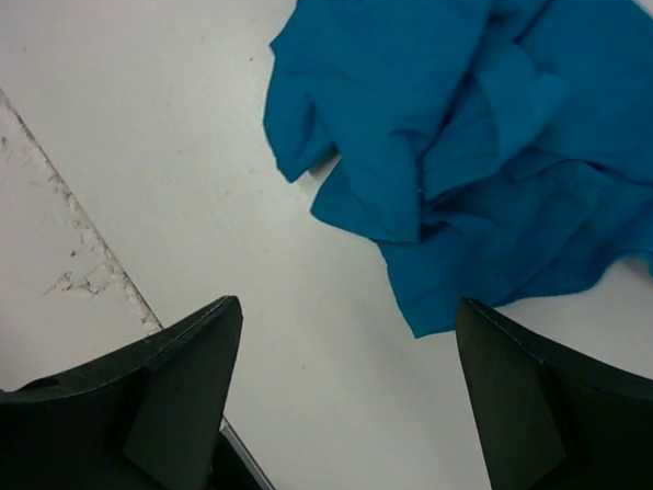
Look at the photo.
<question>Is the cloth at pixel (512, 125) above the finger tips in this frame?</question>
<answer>Yes.</answer>
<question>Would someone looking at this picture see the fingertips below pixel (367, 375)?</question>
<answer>No.</answer>
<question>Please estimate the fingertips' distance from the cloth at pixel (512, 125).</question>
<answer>Around 10.9 cm, I'd say.</answer>
